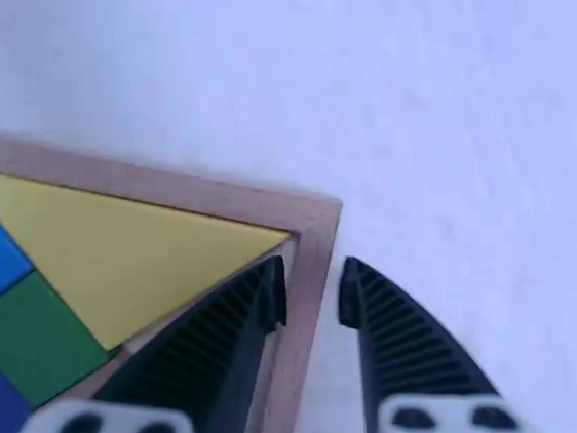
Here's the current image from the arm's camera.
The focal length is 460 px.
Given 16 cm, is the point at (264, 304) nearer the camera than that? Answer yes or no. yes
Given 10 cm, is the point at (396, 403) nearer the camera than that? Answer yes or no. yes
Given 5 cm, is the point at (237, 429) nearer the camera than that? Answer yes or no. no
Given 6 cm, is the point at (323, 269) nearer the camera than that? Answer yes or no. no
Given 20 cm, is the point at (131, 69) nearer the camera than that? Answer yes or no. yes
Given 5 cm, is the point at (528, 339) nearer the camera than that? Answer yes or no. no
